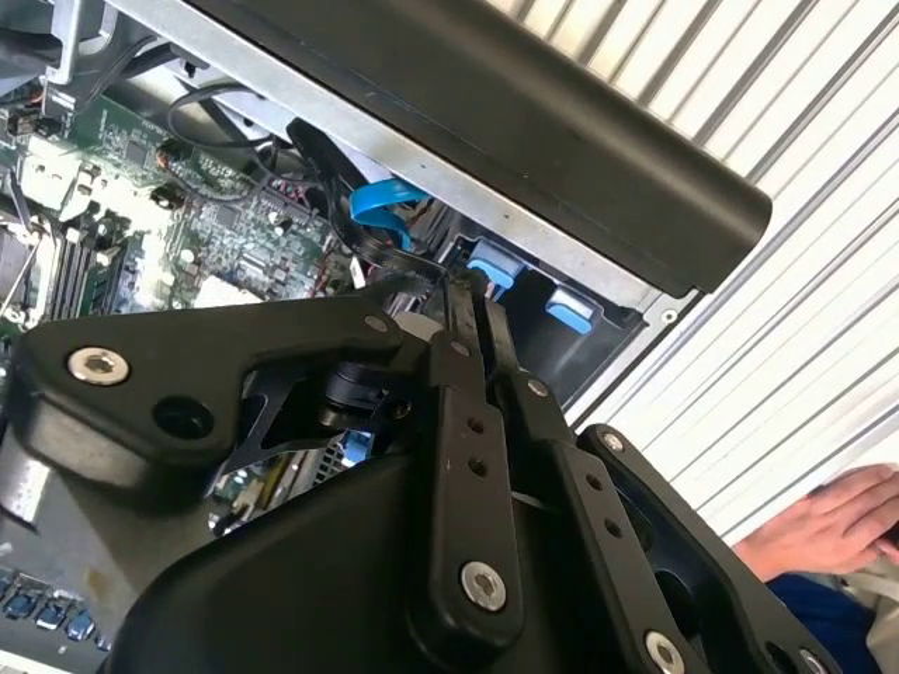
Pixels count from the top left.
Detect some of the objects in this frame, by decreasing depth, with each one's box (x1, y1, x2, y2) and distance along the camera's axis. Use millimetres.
- green circuit board: [0, 98, 351, 313], 343 mm
- black cable: [157, 150, 267, 205], 330 mm
- black cable: [8, 167, 32, 227], 319 mm
- black cable: [253, 135, 319, 187], 313 mm
- black cable: [166, 83, 310, 184], 222 mm
- black cable: [119, 44, 178, 80], 201 mm
- black cable: [73, 37, 159, 114], 192 mm
- blue plastic clip: [546, 288, 597, 336], 187 mm
- blue plastic clip: [468, 240, 525, 292], 185 mm
- blue cable pull tab: [350, 178, 430, 251], 177 mm

